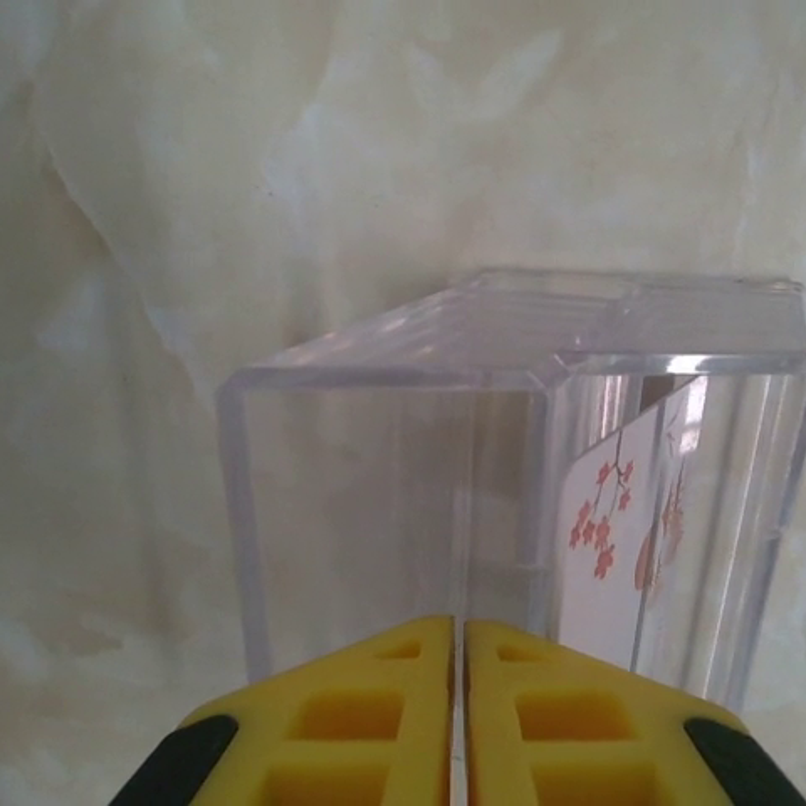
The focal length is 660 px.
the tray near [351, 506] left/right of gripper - left
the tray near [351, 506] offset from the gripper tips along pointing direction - 49 mm
